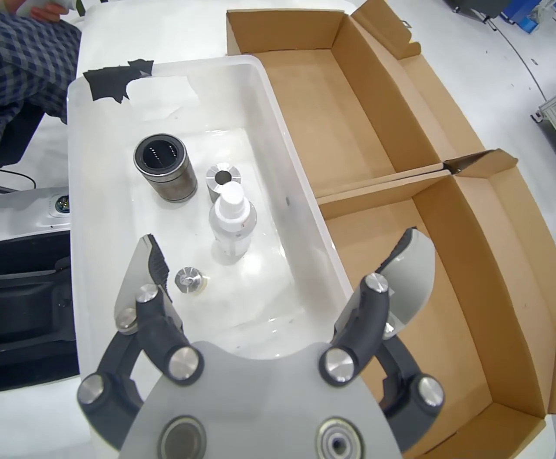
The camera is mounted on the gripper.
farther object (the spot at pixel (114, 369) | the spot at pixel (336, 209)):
the spot at pixel (336, 209)
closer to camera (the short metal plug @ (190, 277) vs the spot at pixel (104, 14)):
the short metal plug @ (190, 277)
